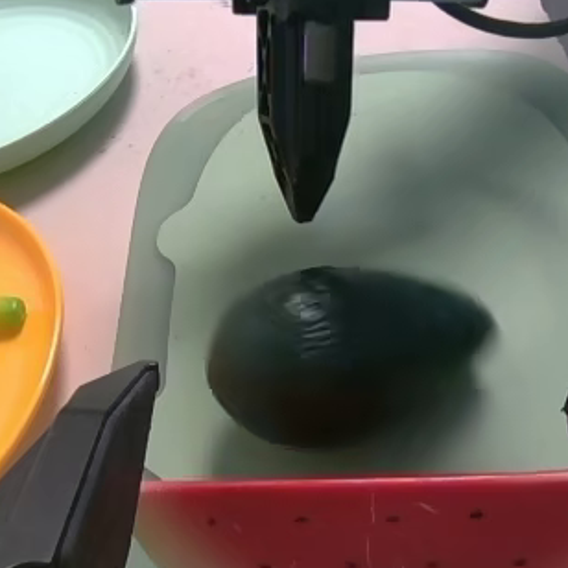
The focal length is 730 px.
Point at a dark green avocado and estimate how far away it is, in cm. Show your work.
Location: (338, 349)
Opposite edges: (207, 356), (471, 356)
Apparent size = 471 - 207 = 264 px
Actual size ≈ 9.0 cm
Distance from the camera = focal length · actual size / apparent size = 730 · 9.0 / 264 = 24.9 cm
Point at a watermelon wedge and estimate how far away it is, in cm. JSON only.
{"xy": [384, 554], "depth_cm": 15.1}
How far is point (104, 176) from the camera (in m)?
0.348
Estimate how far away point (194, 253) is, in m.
0.311
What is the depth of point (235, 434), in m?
0.256
